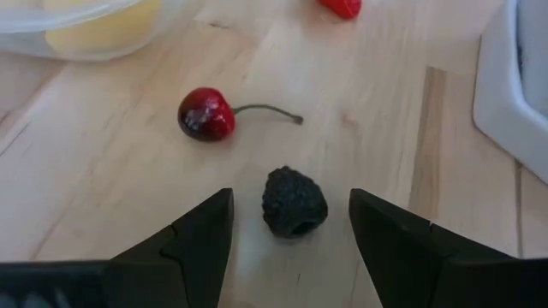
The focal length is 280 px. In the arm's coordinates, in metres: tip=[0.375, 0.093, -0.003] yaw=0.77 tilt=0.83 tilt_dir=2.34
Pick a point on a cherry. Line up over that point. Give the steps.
Cherry: at (206, 114)
Where the gripper would land: (300, 202)
Gap right in the picture ≈ -0.037 m
Gap up in the picture ≈ 0.032 m
Picture right, in the arm's axes = (cos(yaw), sin(yaw)) = (cos(0.77), sin(0.77)) = (0.718, 0.696)
Picture up, in the arm's axes = (-sin(yaw), cos(yaw)) = (-0.696, 0.718)
Move = gap right × picture right + gap up × picture up = -0.037 × (0.718, 0.696) + 0.032 × (-0.696, 0.718) = (-0.049, -0.003) m
Target = tip + move = (0.375, 0.093) + (-0.049, -0.003) = (0.326, 0.090) m
Length of the move = √((-0.049)² + (-0.003)²) = 0.049 m
Lined up already (within 0.02 m)? 0.049 ≥ 0.02, so no
